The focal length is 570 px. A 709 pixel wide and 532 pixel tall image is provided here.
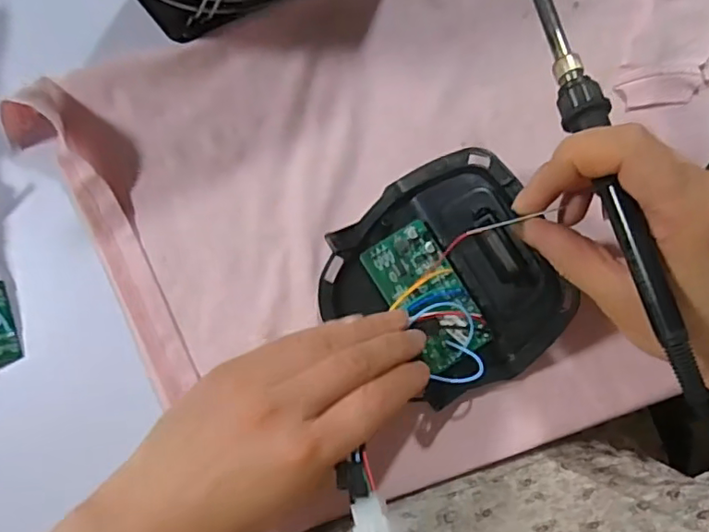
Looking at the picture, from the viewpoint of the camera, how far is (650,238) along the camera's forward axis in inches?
8.85

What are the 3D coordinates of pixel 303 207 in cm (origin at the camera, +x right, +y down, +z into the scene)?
(-2.7, -3.3, 34.6)

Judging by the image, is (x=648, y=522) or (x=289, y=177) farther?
(x=289, y=177)

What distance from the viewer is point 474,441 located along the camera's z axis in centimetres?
31.7

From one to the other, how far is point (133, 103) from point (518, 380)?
10.86 inches

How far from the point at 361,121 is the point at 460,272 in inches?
4.22

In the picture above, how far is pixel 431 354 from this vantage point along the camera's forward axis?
0.320 meters

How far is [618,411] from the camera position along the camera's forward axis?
1.010 ft

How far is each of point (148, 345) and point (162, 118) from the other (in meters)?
0.132

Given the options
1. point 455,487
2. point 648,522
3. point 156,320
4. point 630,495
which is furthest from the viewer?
point 156,320

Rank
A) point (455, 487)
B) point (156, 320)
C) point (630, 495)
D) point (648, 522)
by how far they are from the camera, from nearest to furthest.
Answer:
point (648, 522) < point (630, 495) < point (455, 487) < point (156, 320)

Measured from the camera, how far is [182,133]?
0.362 meters

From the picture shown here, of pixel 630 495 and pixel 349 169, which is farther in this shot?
pixel 349 169

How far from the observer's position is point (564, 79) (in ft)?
0.826

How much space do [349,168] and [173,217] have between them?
10.6cm

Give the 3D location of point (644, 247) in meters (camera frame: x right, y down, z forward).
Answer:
(0.120, -0.008, 0.224)

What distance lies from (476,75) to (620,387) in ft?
0.670

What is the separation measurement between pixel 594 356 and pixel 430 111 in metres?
0.176

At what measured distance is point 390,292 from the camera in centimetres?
32.6

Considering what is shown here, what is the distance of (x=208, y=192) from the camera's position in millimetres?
356

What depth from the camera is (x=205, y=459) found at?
255mm

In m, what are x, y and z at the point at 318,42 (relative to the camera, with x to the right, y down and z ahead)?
(-0.018, -0.130, 0.361)
